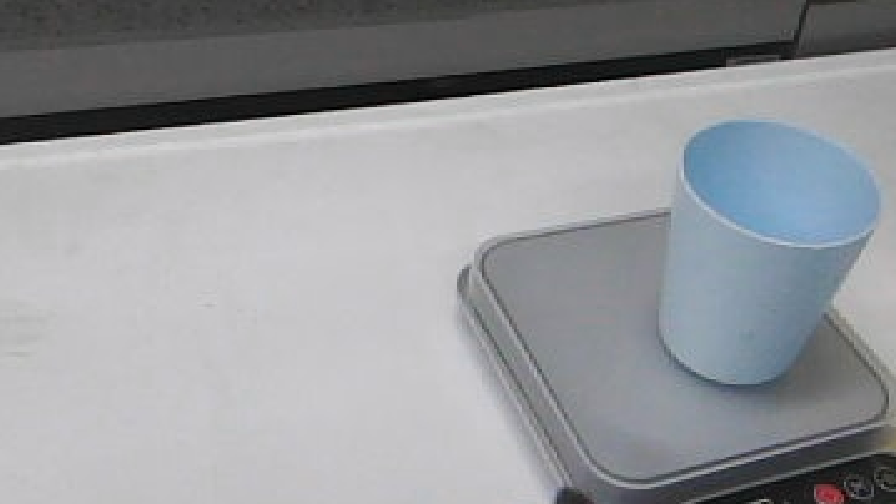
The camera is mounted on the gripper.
Does the cup span less than 8.1 cm in width? -> Yes.
Considering only horizontal position, should the cup be moved right or left to be centred in the frame? -> left
